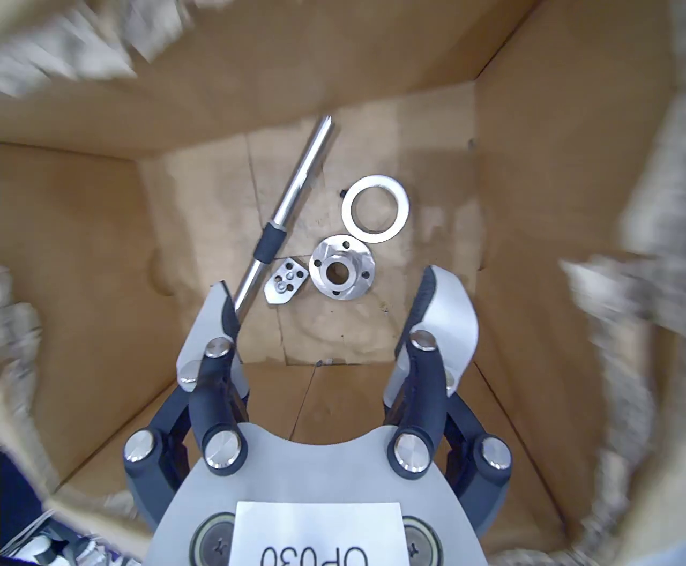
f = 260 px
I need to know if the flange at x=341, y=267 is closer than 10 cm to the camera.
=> No.
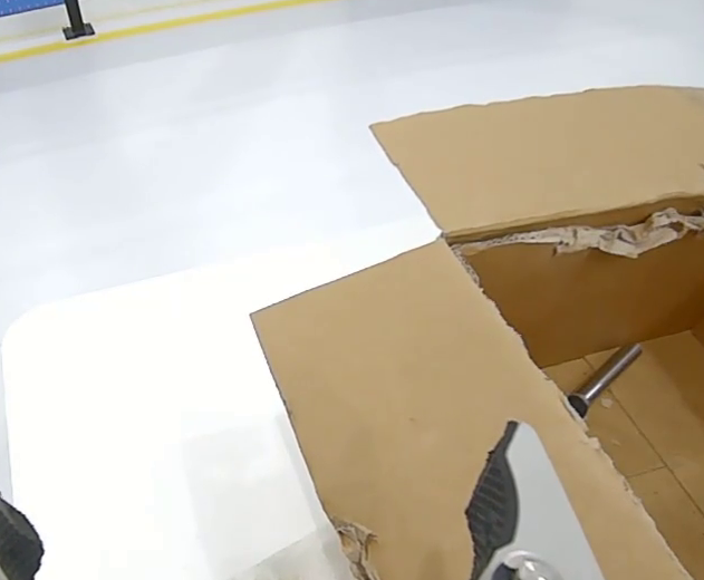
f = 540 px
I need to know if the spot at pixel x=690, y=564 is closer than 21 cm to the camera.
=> No.
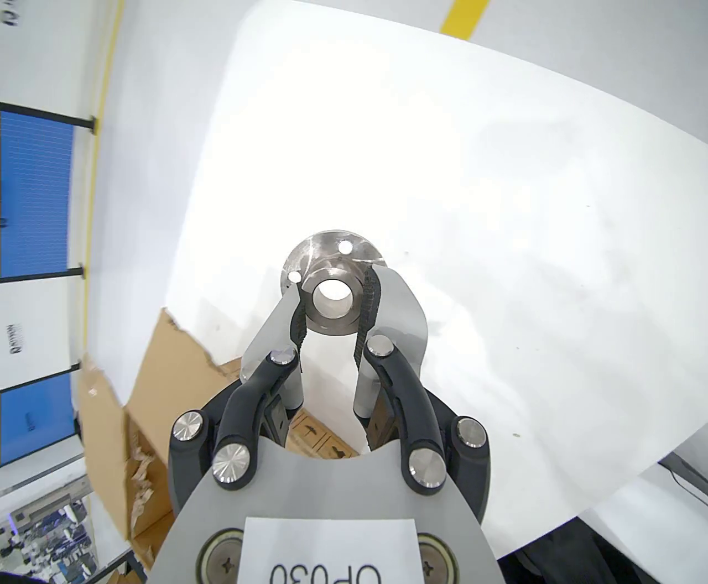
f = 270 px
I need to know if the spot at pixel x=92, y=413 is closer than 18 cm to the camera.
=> No.
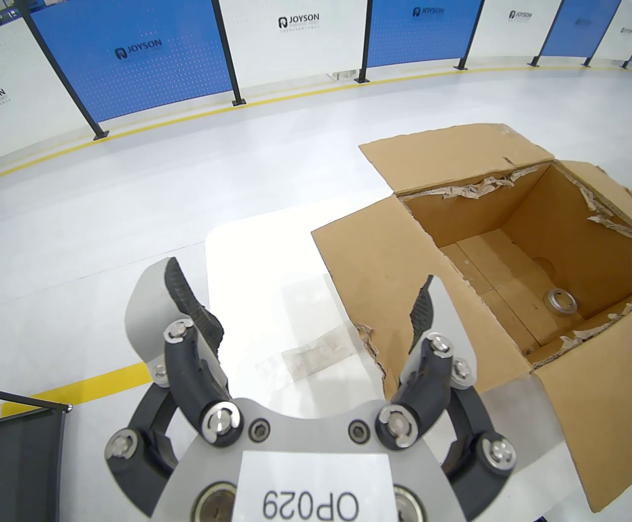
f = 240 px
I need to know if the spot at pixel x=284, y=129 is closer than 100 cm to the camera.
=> No.
